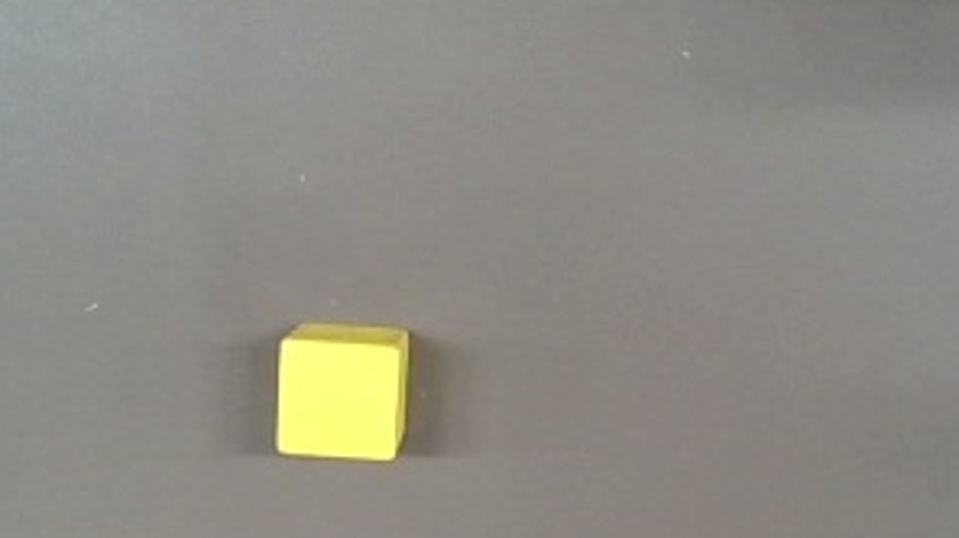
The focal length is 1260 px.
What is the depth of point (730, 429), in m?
0.57
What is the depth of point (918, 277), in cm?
55.1
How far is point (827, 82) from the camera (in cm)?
53.5
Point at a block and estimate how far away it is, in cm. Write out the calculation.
Position in the image: (345, 393)
Opposite edges: (277, 388), (410, 396)
Apparent size = sqrt((410 - 277)^2 + (396 - 388)^2) = 133 px
Real size: about 5.4 cm
Distance from the camera = focal length * real size / apparent size = 1260 * 5.4 / 133 = 51.2 cm
